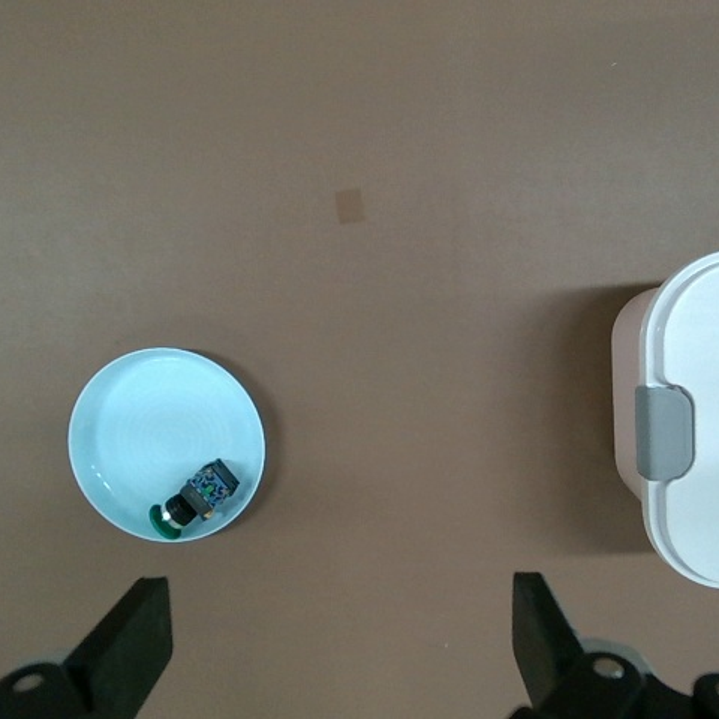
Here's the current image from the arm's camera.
longest extent of the grey clasp seen at column 662, row 433 = 6.6 cm
